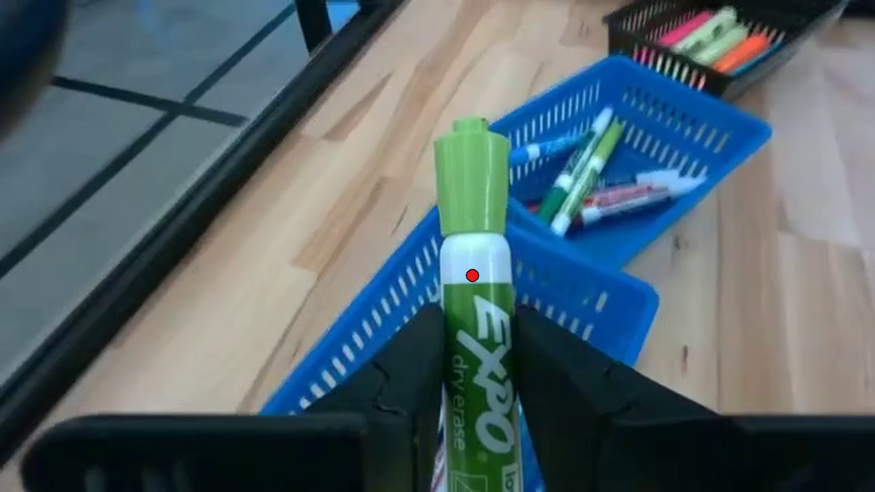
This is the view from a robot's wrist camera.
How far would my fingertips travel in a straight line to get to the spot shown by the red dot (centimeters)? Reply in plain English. 2.0 centimeters from the fingertips.
